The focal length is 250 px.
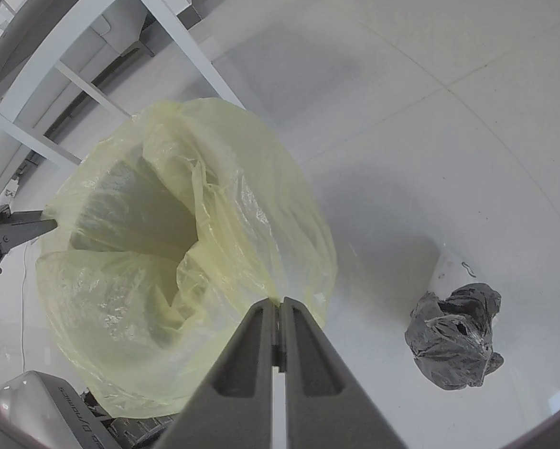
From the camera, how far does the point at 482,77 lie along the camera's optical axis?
1.043 ft

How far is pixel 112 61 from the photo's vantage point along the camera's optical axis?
88.9 centimetres

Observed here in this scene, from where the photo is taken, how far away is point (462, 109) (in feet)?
1.071

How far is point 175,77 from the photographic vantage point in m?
0.761

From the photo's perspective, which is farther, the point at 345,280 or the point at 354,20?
the point at 354,20

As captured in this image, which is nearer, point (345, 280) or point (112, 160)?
point (112, 160)

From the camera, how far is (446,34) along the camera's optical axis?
0.367 meters

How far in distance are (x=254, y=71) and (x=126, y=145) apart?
0.485m

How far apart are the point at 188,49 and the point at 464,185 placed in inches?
19.07

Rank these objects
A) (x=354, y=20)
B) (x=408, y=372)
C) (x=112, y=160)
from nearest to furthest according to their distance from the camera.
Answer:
(x=112, y=160)
(x=408, y=372)
(x=354, y=20)

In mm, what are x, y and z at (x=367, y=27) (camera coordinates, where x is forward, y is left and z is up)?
(462, -219, 465)

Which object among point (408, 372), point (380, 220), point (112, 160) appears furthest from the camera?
point (380, 220)

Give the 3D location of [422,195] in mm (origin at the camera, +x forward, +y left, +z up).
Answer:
(329, -206, 36)

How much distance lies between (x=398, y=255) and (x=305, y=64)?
46.2 cm

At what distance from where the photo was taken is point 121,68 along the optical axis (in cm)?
113.2

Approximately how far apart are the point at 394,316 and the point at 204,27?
1.199 meters

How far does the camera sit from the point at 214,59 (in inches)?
27.05

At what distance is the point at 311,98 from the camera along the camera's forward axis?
18.22 inches

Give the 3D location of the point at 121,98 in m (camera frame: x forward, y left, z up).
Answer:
(0.937, 0.757, 0.559)

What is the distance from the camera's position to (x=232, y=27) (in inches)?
28.63

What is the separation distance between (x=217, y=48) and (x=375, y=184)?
2.444 feet

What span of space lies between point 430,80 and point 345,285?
387 millimetres
